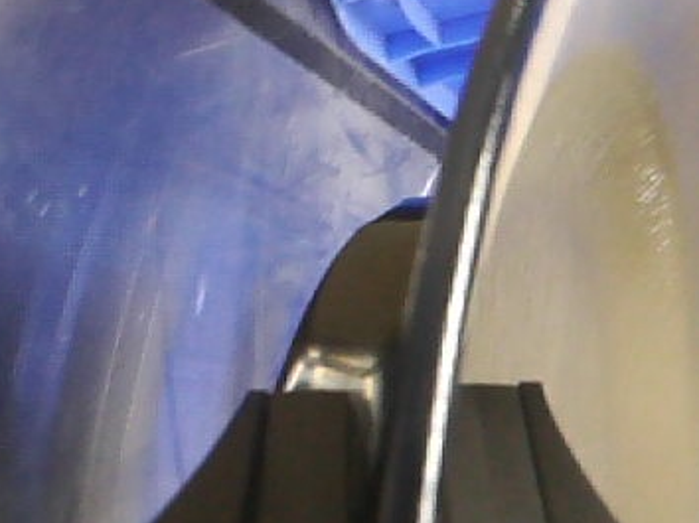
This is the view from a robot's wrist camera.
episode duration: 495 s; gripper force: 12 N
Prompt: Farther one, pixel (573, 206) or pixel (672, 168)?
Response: pixel (672, 168)

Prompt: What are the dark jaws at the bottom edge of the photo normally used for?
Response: gripping and holding objects

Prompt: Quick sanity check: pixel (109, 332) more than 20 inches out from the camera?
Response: nope

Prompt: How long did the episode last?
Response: 495 s

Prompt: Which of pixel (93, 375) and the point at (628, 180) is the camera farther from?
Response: pixel (93, 375)

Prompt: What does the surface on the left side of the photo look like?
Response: It is a smooth, bluish surface with scratches, scuffs and some shiny reflections.

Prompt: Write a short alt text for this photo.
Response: A close-up, slightly blurry view past dark gripper jaws of a shiny metallic rim, with a scuffed blue surface on the left.

